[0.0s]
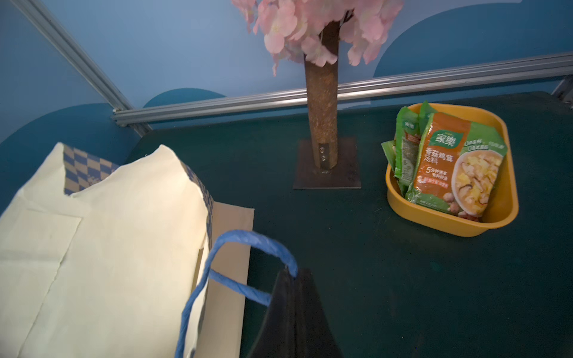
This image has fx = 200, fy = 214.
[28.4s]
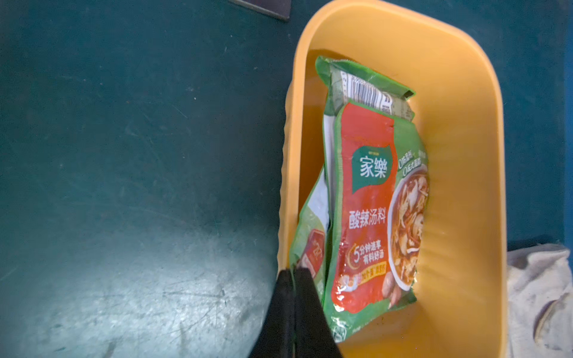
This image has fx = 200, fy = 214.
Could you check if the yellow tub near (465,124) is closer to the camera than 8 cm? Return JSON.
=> {"answer": false}
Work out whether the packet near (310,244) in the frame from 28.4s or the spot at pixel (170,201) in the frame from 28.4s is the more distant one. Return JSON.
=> {"answer": "spot at pixel (170,201) in the frame from 28.4s"}
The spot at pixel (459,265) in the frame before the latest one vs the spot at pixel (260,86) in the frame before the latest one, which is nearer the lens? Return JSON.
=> {"answer": "spot at pixel (459,265) in the frame before the latest one"}
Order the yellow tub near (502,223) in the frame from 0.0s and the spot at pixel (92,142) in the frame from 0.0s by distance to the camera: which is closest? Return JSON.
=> {"answer": "yellow tub near (502,223) in the frame from 0.0s"}
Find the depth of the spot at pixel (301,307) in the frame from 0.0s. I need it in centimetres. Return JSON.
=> {"answer_cm": 6.7}
